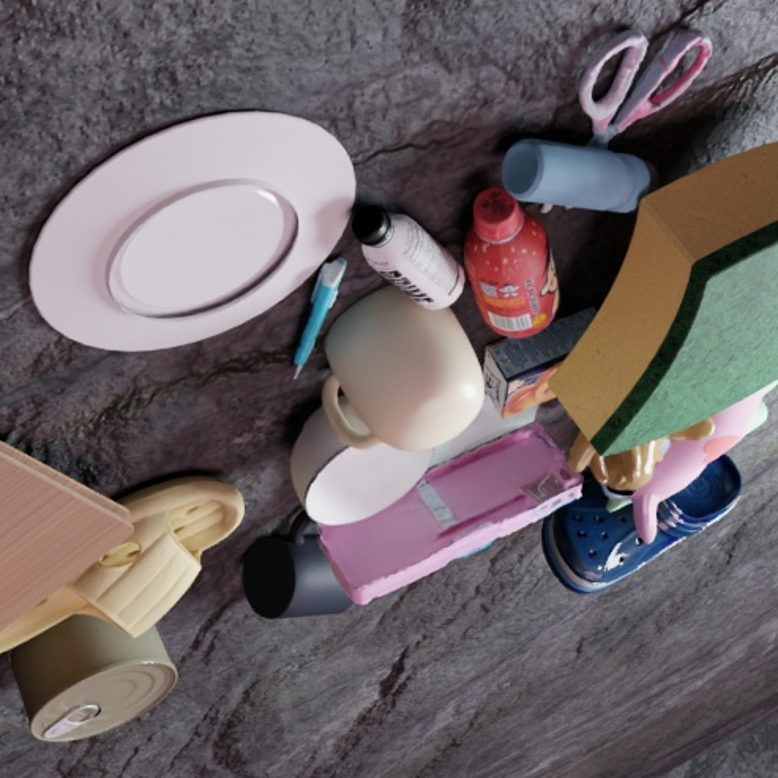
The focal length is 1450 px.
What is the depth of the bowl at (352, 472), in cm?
112.2
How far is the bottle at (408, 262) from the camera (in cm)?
95.8
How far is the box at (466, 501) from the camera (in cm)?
121.7
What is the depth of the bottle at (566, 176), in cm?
96.2
